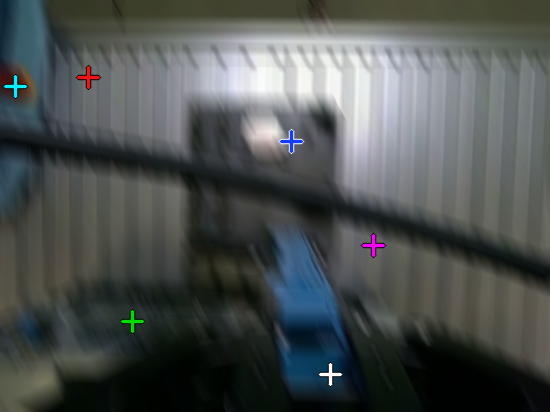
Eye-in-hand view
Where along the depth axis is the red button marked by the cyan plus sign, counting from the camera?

0.419 meters

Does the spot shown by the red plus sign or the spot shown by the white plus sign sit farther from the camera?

The spot shown by the red plus sign

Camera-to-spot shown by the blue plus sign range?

0.458 meters

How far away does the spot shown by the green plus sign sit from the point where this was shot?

0.434 meters

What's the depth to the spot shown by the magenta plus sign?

0.472 meters

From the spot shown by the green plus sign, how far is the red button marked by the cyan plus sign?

0.331 meters

